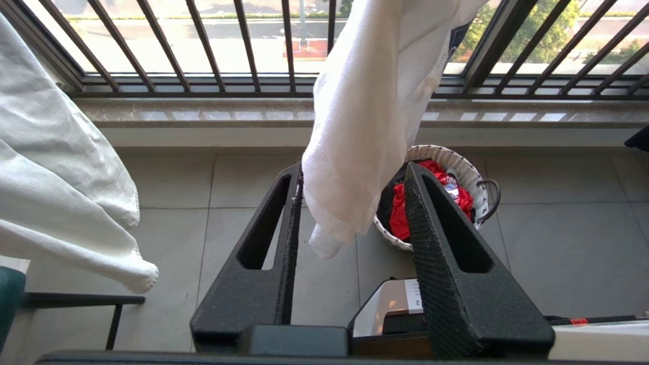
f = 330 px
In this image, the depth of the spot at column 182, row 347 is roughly one hundred thirty-one centimetres.
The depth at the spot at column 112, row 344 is one hundred twenty-nine centimetres.
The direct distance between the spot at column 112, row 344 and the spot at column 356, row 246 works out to one hundred seven centimetres.
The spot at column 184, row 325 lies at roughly one hundred thirty-five centimetres from the camera.
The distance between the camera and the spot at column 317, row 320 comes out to one hundred thirty-six centimetres.
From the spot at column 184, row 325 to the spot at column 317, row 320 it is fifty-five centimetres.
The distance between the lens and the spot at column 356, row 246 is one hundred forty-eight centimetres.
